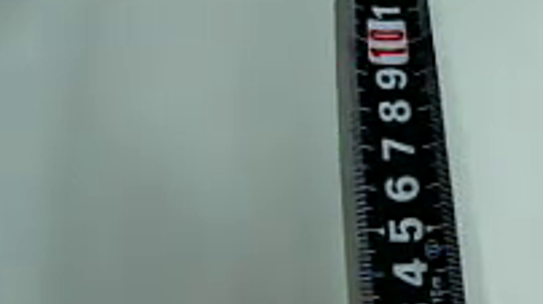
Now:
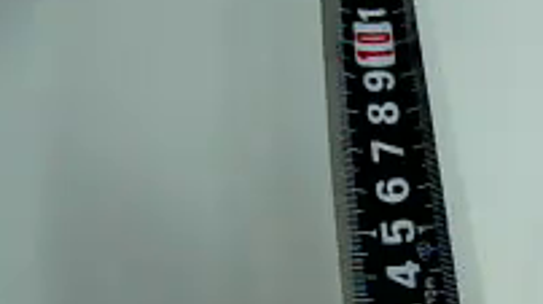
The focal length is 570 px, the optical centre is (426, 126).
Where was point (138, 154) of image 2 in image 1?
[148, 137]
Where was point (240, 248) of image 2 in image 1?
[247, 233]
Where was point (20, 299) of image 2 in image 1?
[24, 278]
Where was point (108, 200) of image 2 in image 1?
[117, 181]
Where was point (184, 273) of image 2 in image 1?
[189, 256]
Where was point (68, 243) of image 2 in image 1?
[74, 223]
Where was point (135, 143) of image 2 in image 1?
[146, 126]
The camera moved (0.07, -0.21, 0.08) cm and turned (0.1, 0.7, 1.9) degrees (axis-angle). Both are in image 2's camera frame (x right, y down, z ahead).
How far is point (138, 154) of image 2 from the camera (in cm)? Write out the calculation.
Match in image 1: (148, 137)
Lens distortion: too large to triangulate
Estimated depth: about 14.9 cm
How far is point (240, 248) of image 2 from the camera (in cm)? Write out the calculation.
Match in image 1: (247, 233)
Lens distortion: too large to triangulate
Estimated depth: about 13.9 cm
